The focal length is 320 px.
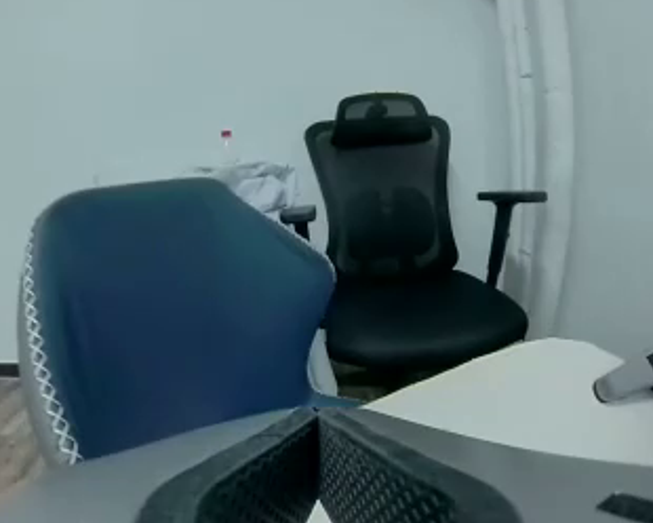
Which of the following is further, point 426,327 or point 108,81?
point 108,81

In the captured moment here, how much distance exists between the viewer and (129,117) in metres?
0.990

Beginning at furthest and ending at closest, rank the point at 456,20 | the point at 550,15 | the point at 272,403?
the point at 456,20 > the point at 550,15 > the point at 272,403

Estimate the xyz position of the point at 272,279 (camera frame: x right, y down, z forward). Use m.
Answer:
(-0.074, 0.025, 0.432)

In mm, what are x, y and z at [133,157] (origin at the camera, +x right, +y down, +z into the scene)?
(-712, -389, 1032)

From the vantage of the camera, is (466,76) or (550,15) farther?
(466,76)

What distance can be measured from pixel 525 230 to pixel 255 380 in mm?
984

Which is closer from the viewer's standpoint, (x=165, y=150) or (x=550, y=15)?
(x=550, y=15)

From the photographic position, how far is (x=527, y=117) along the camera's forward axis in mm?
865

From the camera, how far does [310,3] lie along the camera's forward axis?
3.254 ft

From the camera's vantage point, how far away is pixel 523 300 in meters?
1.003

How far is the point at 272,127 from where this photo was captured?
3.589 feet

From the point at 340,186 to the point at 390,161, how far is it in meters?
0.197

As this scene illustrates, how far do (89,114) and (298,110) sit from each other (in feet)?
2.618

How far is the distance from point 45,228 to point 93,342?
0.312ft

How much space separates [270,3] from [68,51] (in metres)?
0.805

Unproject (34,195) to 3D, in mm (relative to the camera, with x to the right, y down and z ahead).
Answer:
(-1172, -267, 985)

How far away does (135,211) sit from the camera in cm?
27.2

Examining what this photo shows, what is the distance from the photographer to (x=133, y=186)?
282 millimetres

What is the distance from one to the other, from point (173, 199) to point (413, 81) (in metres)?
1.148

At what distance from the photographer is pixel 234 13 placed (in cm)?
95.8

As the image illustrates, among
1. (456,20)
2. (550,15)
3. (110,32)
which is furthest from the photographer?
(456,20)

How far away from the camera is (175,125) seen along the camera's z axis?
1.032 meters
